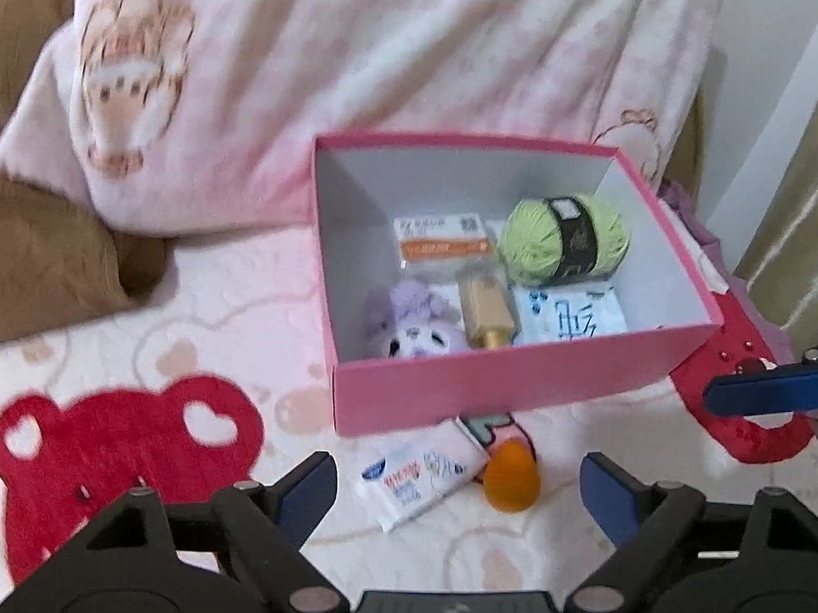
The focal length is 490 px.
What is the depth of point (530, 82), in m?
0.366
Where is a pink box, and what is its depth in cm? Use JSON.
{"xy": [371, 180], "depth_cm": 37.9}
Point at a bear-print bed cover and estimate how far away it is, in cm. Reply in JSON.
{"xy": [191, 393], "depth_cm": 32.8}
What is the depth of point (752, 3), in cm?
51.9
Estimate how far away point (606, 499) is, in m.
0.114
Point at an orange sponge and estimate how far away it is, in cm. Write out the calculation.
Position in the image: (511, 480)
Opposite edges: (502, 445), (518, 511)
Span in the image = √((518 − 502)² + (511 − 445)²) = 68 px
Physical span ≈ 4.8 cm
Distance from the camera = focal length × physical span ÷ span in the image = 490 × 4.8 ÷ 68 = 34.6 cm
